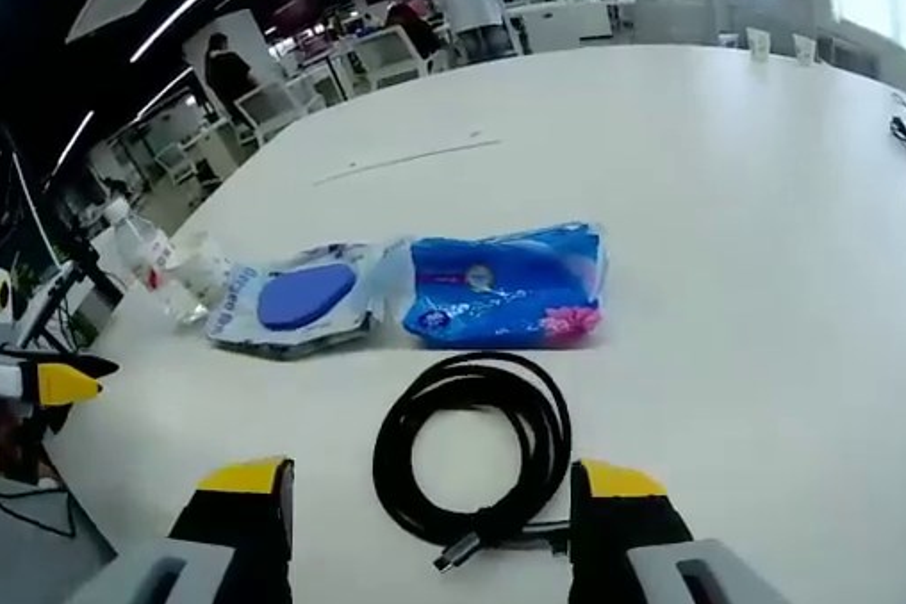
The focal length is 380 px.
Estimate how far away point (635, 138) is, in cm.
36.3
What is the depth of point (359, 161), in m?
0.57
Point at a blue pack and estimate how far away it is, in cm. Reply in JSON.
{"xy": [523, 289], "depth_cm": 25.0}
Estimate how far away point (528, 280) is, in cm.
24.8
